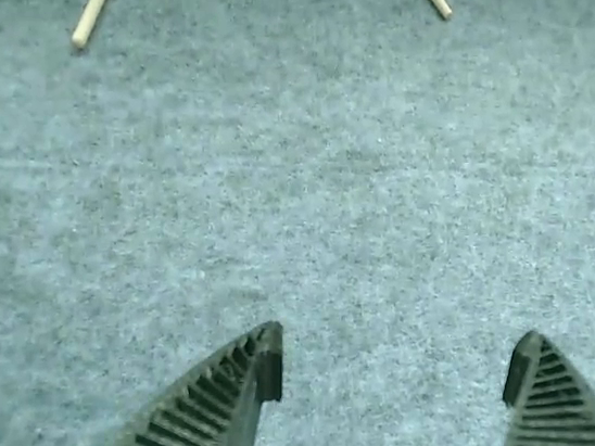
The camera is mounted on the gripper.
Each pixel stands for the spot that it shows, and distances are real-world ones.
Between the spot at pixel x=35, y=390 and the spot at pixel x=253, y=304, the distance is 7.9cm.
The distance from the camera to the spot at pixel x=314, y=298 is 18.8cm.
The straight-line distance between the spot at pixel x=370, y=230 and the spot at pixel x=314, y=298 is 3.8cm.
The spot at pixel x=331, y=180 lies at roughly 21.4cm from the camera.
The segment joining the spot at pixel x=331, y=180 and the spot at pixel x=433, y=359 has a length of 8.4cm.
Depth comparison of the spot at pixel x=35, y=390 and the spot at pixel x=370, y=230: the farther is the spot at pixel x=370, y=230.
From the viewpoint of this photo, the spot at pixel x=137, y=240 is 19.4cm away.
